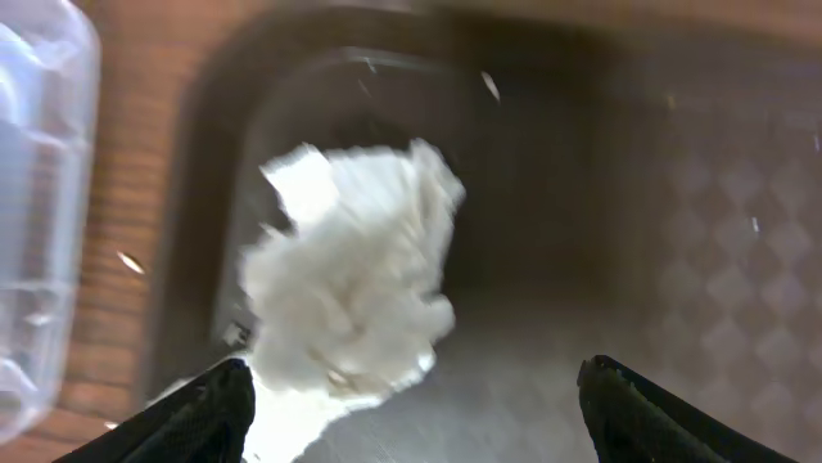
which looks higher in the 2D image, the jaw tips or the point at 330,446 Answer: The jaw tips.
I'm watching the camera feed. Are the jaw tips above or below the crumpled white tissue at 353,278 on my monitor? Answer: Below.
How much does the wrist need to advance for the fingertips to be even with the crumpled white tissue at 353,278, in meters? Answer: 0.010 m.
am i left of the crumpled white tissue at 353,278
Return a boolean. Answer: False
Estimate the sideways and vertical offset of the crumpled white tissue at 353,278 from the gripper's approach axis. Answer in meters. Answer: Left 0.013 m; up 0.021 m.
